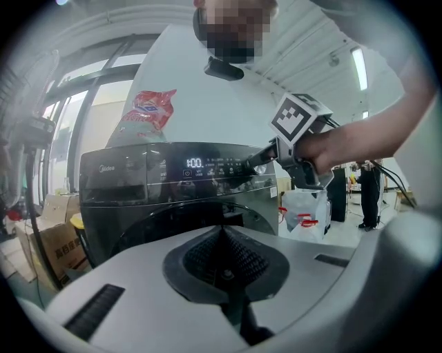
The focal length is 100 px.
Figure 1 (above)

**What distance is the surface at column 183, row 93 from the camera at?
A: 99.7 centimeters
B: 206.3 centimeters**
A

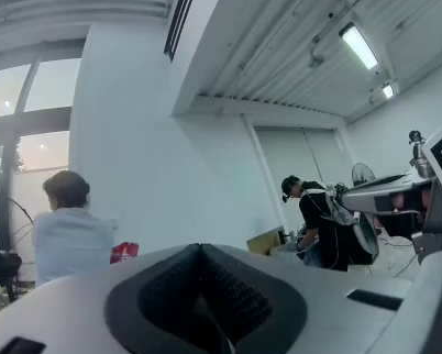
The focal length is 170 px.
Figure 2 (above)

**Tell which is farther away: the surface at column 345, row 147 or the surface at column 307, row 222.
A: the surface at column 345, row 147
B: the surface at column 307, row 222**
A

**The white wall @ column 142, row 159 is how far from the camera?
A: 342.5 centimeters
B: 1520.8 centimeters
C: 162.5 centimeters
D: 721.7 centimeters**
C

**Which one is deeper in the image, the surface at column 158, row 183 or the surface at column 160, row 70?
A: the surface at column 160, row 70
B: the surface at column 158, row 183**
A

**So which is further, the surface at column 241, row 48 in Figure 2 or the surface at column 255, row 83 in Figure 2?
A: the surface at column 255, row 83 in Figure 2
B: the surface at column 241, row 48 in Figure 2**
A

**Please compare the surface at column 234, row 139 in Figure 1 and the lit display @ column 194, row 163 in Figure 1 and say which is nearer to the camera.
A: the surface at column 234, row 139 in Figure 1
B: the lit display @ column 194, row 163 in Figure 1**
B

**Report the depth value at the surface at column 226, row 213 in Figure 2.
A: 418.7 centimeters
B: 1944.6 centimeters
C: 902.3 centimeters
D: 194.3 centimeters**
D

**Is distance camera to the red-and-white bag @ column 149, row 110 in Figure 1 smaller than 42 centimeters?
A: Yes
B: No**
A

